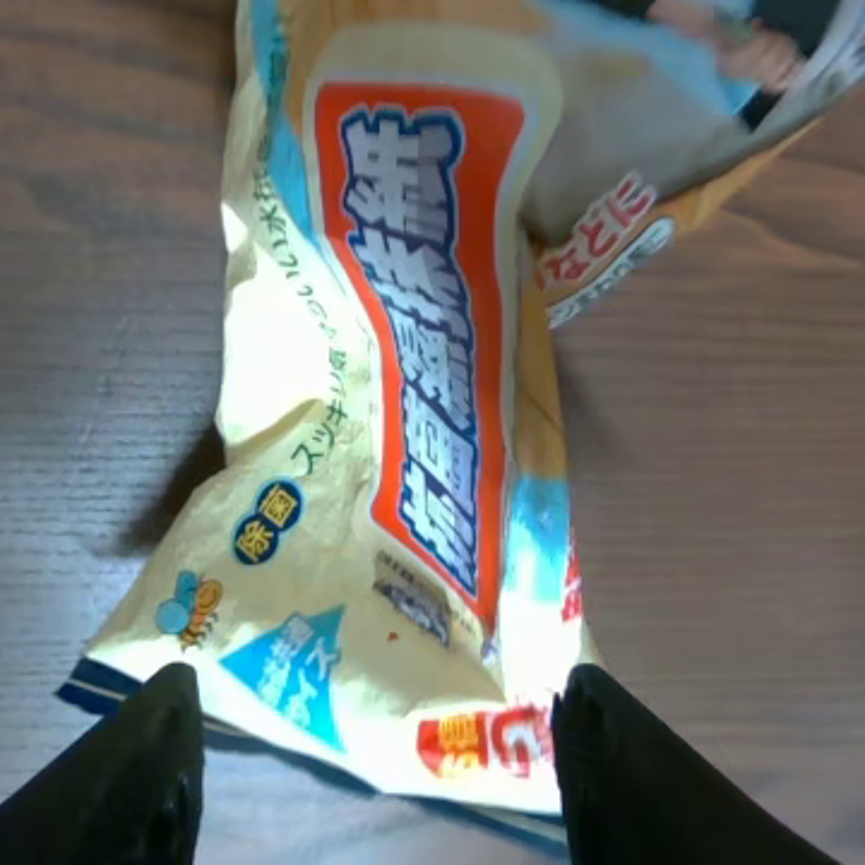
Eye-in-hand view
I need to know whether the snack bag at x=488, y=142 is less than 200mm from the hand's fingertips. Return a boolean. -> True
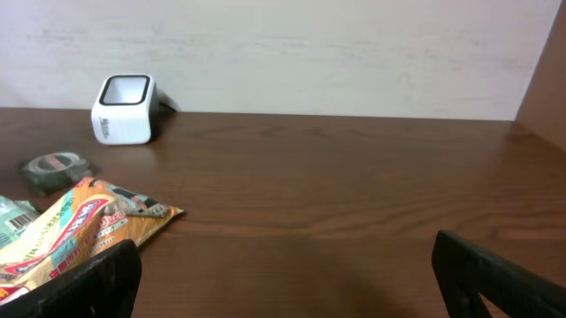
I need to know whether the snack bag at x=101, y=215 is less than 200mm from the hand's fingertips. Return a boolean. -> False
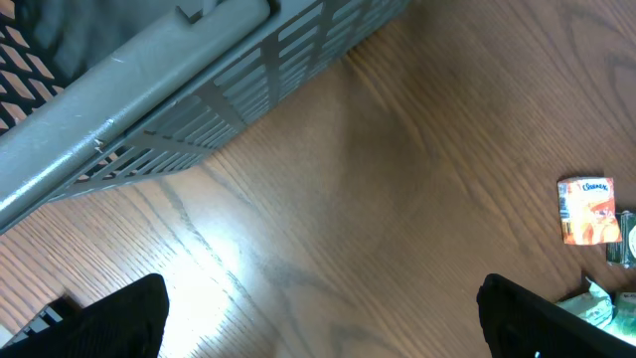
I need to know whether the snack bag at x=586, y=193 is less than 180mm from the hand's fingertips. Return a boolean. -> False
